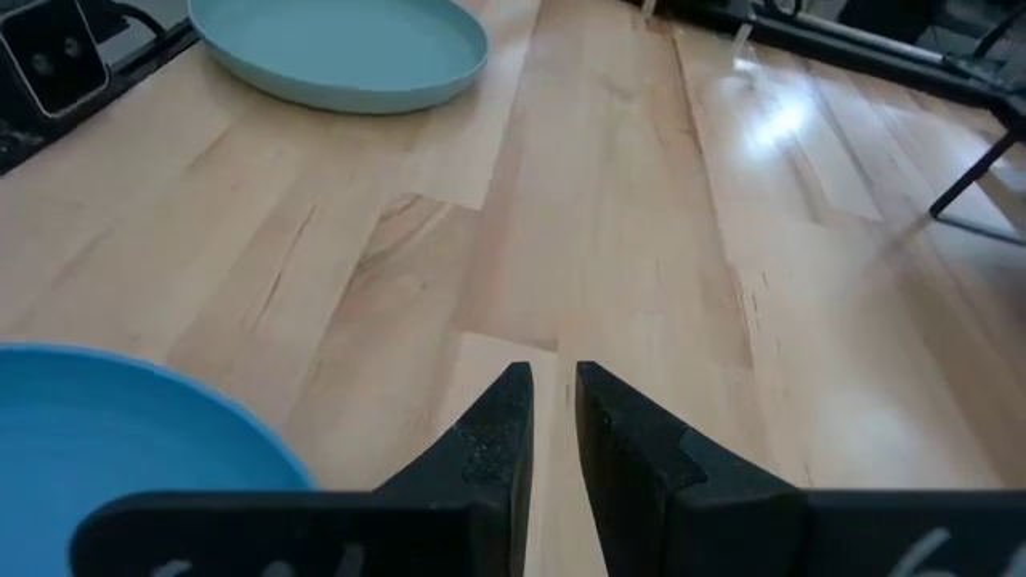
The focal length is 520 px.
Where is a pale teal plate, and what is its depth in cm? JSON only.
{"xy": [340, 48], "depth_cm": 34.3}
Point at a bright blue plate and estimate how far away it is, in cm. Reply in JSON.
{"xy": [129, 417], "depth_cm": 14.5}
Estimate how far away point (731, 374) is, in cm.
23.2
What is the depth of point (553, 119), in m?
0.348
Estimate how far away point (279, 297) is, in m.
0.204
